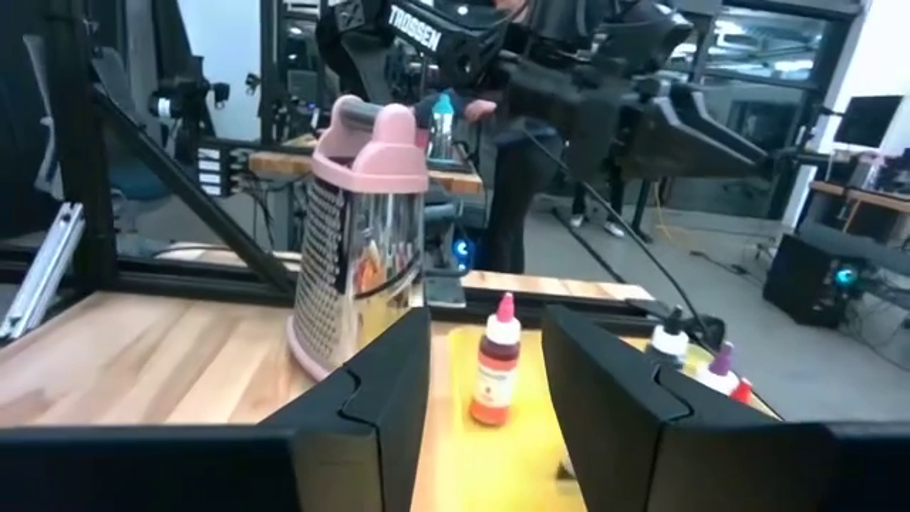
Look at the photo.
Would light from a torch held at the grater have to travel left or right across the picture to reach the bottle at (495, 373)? Right
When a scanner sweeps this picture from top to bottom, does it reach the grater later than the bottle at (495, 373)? No
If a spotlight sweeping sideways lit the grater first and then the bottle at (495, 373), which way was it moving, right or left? Right
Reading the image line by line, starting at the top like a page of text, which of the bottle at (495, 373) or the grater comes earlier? The grater
